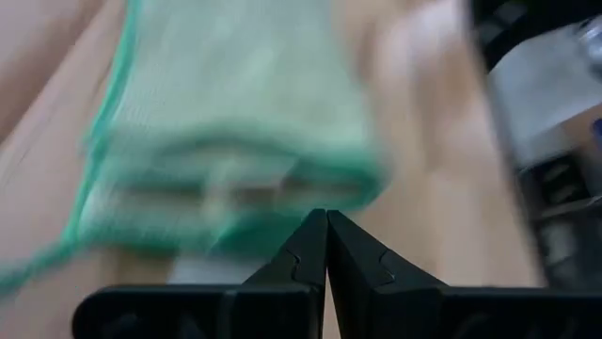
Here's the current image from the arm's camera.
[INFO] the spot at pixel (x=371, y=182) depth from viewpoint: 7.6 in
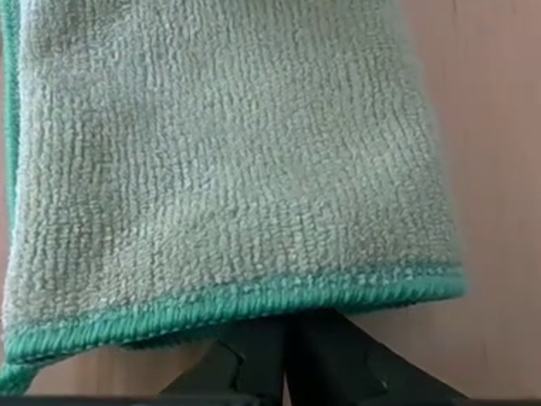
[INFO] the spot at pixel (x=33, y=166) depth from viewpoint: 3.7 in
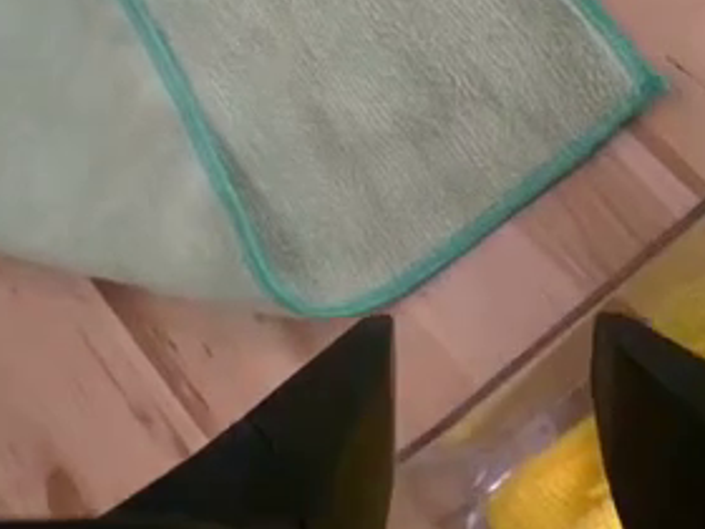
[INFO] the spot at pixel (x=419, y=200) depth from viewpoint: 10.5 in
